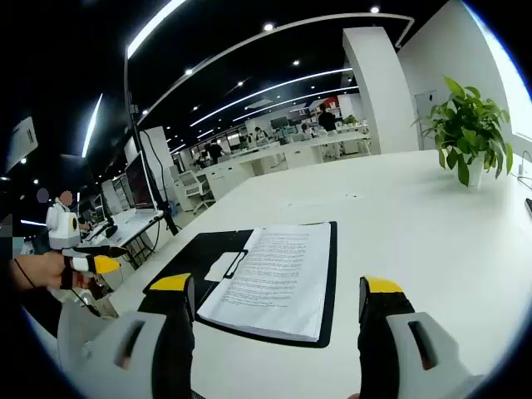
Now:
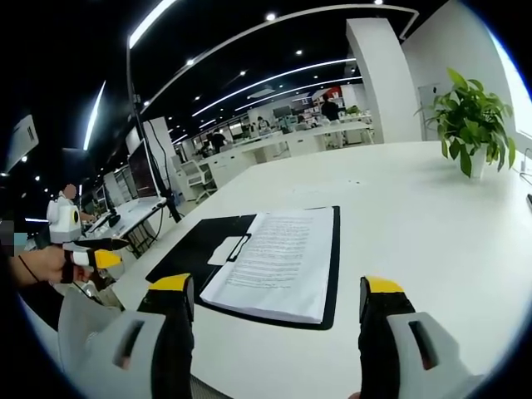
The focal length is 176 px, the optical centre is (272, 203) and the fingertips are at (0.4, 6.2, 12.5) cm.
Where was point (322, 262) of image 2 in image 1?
[318, 279]
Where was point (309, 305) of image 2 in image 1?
[306, 324]
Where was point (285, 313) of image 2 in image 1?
[282, 332]
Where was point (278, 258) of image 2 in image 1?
[274, 276]
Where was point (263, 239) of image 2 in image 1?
[259, 256]
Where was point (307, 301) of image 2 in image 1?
[304, 319]
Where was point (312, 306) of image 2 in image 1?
[309, 325]
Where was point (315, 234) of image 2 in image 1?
[311, 251]
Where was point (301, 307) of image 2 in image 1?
[298, 325]
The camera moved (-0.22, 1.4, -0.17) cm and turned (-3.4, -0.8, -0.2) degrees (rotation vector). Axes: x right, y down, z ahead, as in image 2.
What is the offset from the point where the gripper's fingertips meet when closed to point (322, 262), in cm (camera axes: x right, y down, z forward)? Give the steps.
In image 1: (318, 279)
Lens distortion: small
Corrected for the turn = (318, 279) rotated by (3.4, 0.8, 0.2) degrees = (319, 267)
Disparity in y = 267 - 262 = 5 px, too small to triangulate
Depth by eye ≈ 28.0 cm
Right of the camera ≈ 8.5 cm
Down from the camera ≈ 10.1 cm
From the fingertips = (right, down, depth) - fingertips = (8.5, 10.1, 28.0) - (0.4, 6.2, 12.5) = (8.1, 3.9, 15.5) cm
Between the fingers? no
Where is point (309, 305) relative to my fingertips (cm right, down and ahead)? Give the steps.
In image 1: (306, 324)
Lens distortion: too large to triangulate
Depth by eye ≈ 20.9 cm
Right of the camera ≈ 5.1 cm
Down from the camera ≈ 14.1 cm
From the fingertips = (right, down, depth) - fingertips = (5.1, 14.1, 20.9) - (0.4, 6.2, 12.5) = (4.7, 7.9, 8.4) cm
Between the fingers? no
